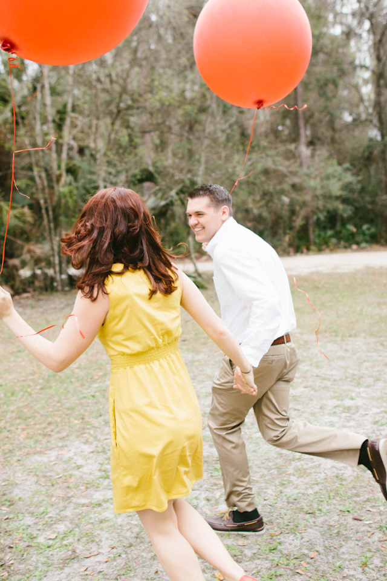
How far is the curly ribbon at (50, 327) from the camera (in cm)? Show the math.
Edges: (6, 338), (85, 336)
Actual size ≈ 28.9 cm
Size in the image = √((85 - 6)² + (338 - 336)²) = 79 px
Focal length ≈ 480 px
Distance = focal length × actual size / size in the image = 480 × 28.9 / 79 = 175.6 cm
